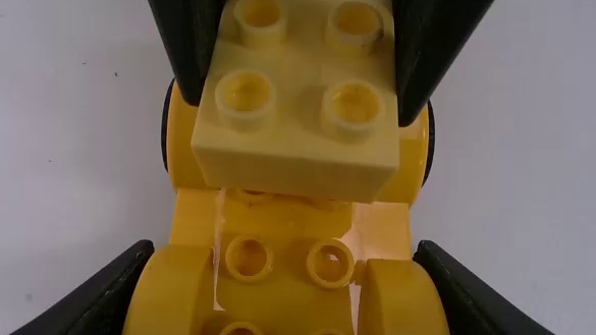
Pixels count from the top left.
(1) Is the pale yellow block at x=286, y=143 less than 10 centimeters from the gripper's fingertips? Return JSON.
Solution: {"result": true}
